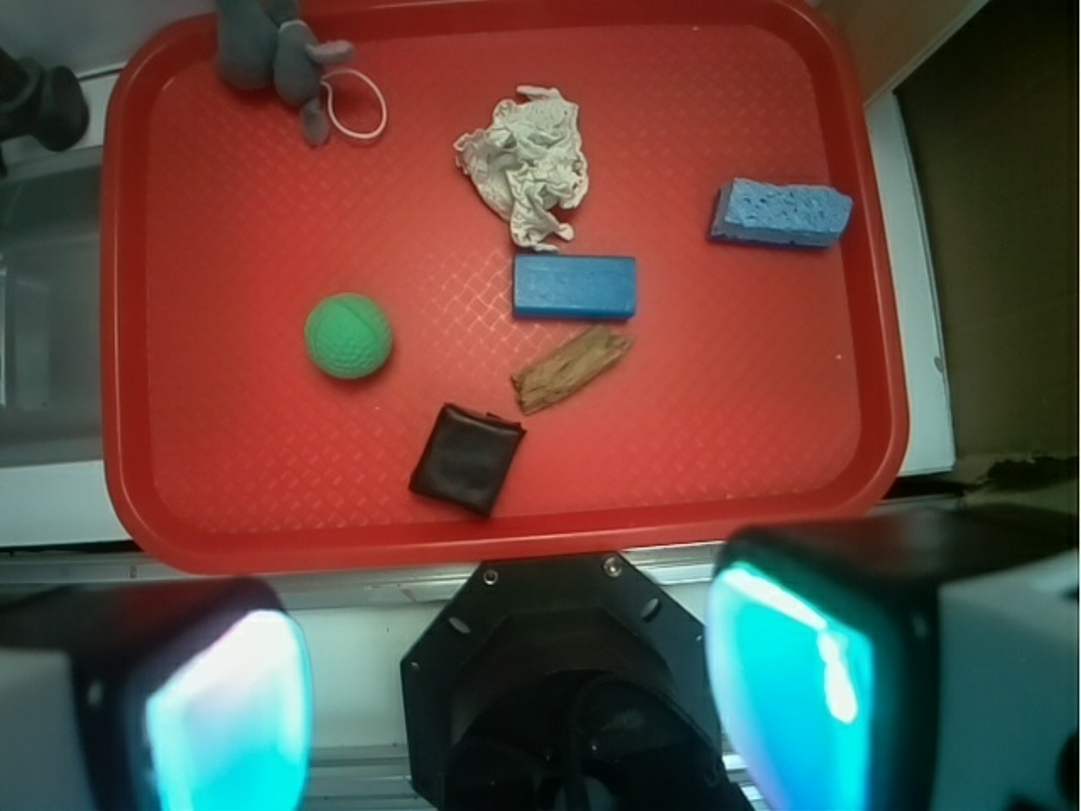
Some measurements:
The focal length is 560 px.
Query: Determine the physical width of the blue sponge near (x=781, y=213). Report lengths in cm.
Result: 3.0
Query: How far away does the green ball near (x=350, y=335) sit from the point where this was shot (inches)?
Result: 10.3
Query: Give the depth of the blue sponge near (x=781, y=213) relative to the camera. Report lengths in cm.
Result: 27.7
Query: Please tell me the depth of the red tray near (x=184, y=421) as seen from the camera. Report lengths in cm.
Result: 28.4
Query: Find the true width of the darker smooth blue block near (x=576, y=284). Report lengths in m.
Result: 0.032
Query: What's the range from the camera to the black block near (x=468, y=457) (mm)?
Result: 268
